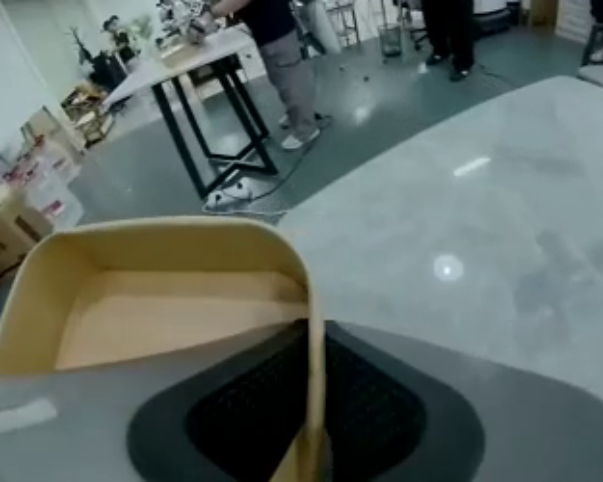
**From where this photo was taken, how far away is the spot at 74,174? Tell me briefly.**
In camera coordinates, the spot at 74,174 has a depth of 98.8 in.

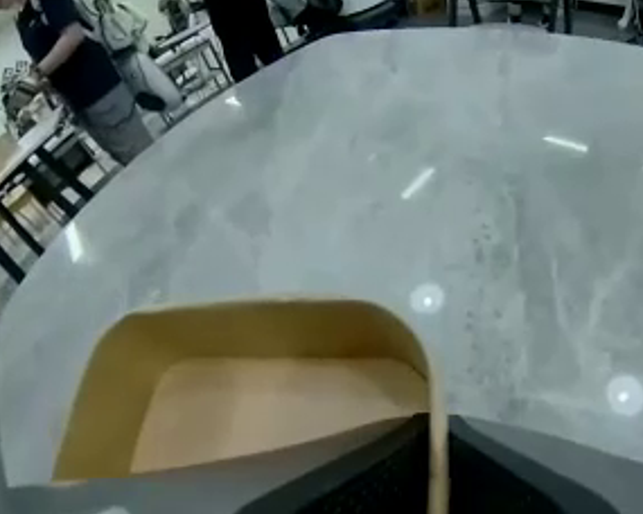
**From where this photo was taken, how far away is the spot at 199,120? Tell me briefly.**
In camera coordinates, the spot at 199,120 has a depth of 17.4 in.

